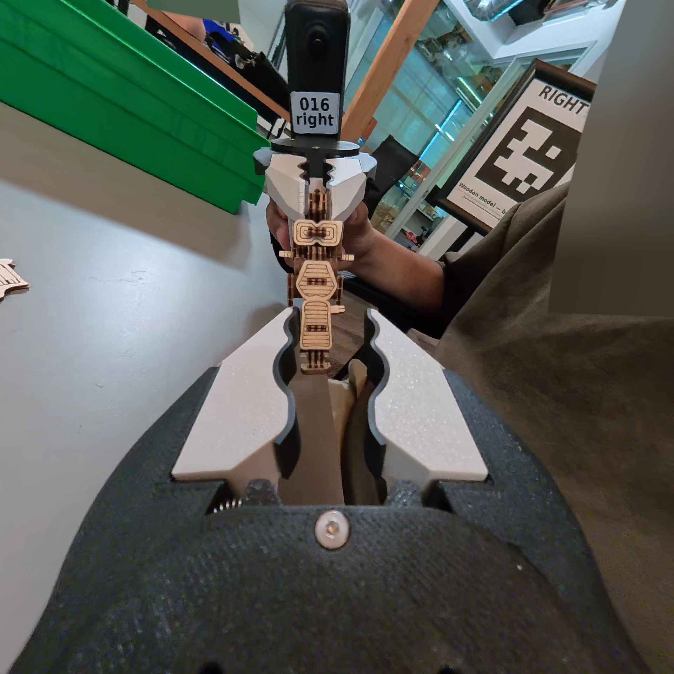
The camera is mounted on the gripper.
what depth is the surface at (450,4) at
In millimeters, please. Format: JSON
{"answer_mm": 2860}
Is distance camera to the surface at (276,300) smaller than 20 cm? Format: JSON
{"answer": false}
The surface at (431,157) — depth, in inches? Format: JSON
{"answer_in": 183.4}
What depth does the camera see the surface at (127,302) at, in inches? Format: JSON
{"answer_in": 7.4}
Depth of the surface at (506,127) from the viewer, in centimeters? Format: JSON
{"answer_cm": 61.1}
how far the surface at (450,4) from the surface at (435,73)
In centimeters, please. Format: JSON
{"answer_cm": 175.6}
